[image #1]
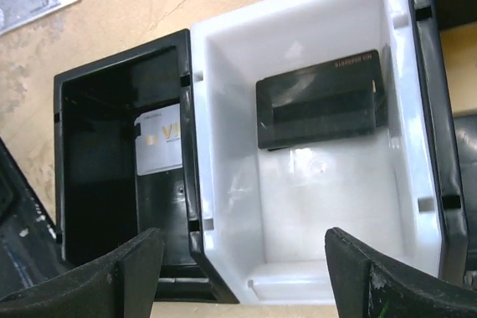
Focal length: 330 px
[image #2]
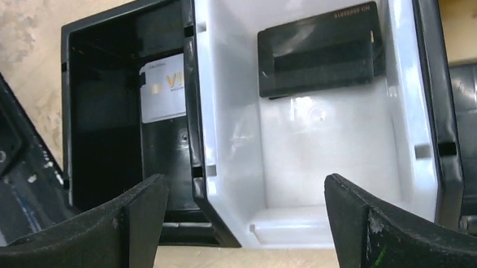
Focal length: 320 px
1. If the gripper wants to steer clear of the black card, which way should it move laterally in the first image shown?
left
